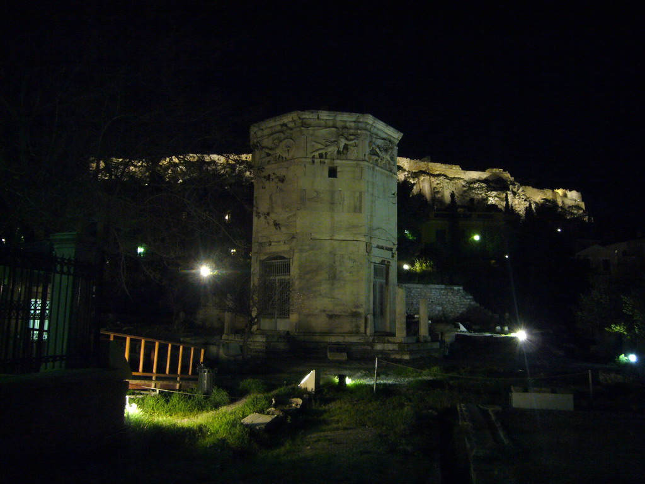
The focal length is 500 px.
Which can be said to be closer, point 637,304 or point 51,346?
point 51,346

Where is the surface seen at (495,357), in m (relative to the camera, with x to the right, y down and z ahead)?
(7.43, 4.94, 21.30)

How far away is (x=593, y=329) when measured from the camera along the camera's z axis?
2816cm

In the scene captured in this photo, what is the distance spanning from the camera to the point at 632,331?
843 inches

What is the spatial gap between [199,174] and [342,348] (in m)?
11.1

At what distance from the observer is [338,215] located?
20.6 m

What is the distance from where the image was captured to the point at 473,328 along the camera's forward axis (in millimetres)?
33156

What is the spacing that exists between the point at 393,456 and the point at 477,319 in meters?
29.4

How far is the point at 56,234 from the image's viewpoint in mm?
6641

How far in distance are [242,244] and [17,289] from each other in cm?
441

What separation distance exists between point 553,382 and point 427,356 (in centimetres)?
614

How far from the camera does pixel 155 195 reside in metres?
8.62

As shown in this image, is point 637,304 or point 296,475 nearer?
point 296,475

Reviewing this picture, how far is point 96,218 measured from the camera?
7.65 metres

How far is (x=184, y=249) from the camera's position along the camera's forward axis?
11734 mm

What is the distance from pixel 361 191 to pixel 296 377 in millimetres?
9423

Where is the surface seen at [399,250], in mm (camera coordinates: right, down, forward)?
(6125, 675, 39344)

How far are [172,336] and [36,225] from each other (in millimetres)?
13051

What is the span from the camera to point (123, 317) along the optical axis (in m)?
27.7

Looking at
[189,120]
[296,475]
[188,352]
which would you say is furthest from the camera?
[188,352]

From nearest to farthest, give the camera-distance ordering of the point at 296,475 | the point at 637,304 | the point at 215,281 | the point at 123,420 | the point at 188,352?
the point at 296,475 → the point at 123,420 → the point at 188,352 → the point at 637,304 → the point at 215,281

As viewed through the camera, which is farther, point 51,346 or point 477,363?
point 477,363

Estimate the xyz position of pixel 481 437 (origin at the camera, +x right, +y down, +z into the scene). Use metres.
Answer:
(2.20, 2.69, 6.85)
